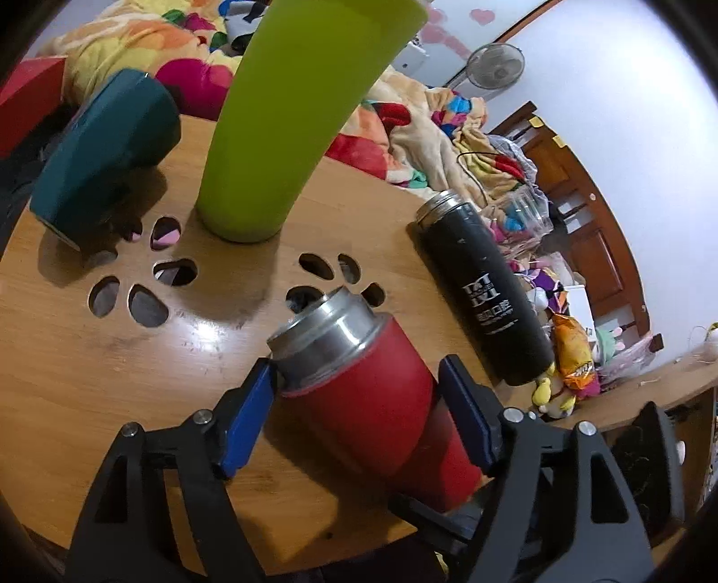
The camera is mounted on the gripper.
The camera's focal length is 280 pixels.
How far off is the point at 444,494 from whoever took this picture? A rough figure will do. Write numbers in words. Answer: Ten centimetres.
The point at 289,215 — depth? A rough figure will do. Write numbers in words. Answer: Twenty centimetres.
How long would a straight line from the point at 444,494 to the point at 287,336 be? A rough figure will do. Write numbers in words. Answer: Ten centimetres.
